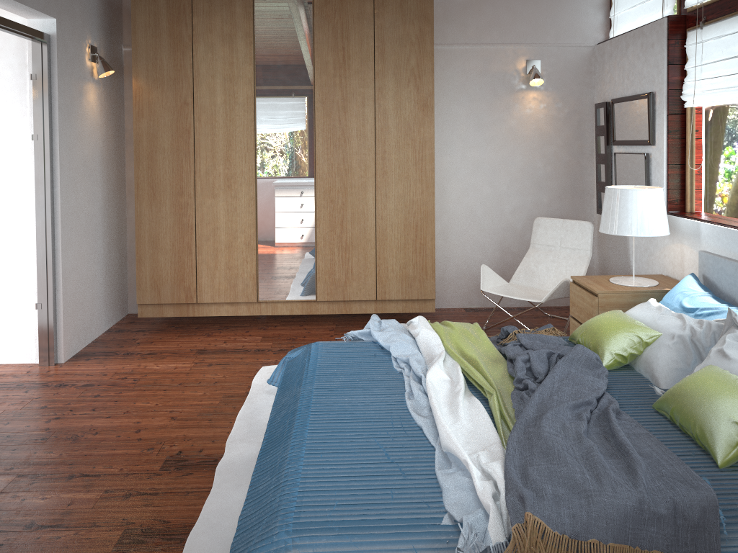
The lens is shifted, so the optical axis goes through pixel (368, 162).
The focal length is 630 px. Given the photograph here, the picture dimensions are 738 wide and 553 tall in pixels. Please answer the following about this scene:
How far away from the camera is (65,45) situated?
4089 millimetres

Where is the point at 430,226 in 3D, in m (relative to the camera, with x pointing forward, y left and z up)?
(4.65, -0.46, -0.47)

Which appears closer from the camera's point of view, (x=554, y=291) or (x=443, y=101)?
(x=554, y=291)

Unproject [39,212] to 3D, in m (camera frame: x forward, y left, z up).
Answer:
(3.94, 2.07, -0.32)

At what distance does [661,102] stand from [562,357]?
2.27 m

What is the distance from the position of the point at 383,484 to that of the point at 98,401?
2.09 meters

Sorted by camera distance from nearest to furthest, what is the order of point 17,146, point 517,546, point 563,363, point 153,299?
point 517,546
point 563,363
point 17,146
point 153,299

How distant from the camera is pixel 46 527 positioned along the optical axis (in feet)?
7.46

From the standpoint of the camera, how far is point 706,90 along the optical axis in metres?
3.77

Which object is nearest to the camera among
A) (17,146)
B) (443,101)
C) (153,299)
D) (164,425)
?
(164,425)

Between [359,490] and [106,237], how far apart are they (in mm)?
3434

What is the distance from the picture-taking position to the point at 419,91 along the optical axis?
462 cm

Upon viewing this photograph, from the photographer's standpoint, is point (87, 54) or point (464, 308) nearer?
point (87, 54)

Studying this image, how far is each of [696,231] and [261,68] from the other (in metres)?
3.07

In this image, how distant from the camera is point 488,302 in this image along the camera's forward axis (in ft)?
17.4

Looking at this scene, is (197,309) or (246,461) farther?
(197,309)

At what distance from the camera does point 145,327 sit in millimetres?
4780

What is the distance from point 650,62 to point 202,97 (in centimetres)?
315

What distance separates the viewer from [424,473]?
80.7 inches

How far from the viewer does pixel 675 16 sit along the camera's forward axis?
160 inches

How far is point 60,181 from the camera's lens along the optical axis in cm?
400

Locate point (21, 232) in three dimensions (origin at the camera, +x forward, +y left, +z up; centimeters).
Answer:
(399, 220, -44)

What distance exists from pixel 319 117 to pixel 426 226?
1127mm
